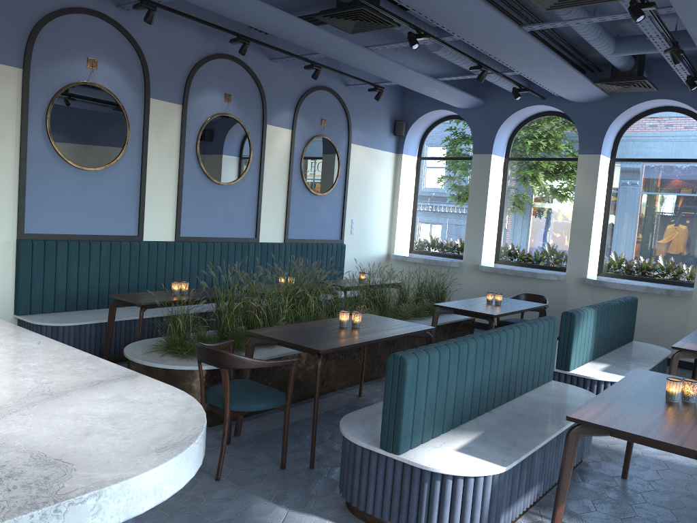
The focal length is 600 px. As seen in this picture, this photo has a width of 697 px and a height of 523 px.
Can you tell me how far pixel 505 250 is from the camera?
959 cm

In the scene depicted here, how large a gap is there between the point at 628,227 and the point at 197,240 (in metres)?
5.86

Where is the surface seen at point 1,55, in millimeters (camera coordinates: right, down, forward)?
(-3023, -1795, 5262)

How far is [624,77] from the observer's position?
721 cm

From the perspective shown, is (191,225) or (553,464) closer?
(553,464)

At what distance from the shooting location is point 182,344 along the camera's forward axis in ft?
14.8

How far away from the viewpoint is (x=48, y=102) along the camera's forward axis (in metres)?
5.62

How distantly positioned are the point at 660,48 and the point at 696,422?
15.9 feet

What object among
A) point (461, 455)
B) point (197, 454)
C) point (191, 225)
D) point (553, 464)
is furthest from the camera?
point (191, 225)

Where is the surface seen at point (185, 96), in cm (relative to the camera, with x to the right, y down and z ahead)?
(-182, -185, 676)

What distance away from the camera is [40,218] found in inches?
224

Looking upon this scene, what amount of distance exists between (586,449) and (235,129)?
529 cm

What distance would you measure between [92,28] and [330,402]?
424 cm

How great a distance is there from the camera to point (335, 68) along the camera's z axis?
874 centimetres

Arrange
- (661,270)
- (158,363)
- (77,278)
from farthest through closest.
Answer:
(661,270) → (77,278) → (158,363)

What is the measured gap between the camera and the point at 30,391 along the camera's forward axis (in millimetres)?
1581

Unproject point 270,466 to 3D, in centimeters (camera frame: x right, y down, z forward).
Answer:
(-49, 129, 382)

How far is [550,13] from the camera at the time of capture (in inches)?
252

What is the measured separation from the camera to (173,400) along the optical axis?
1.59 m

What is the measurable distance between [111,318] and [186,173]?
222 cm

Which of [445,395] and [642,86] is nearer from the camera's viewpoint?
[445,395]

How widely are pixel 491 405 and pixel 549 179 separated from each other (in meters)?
6.12
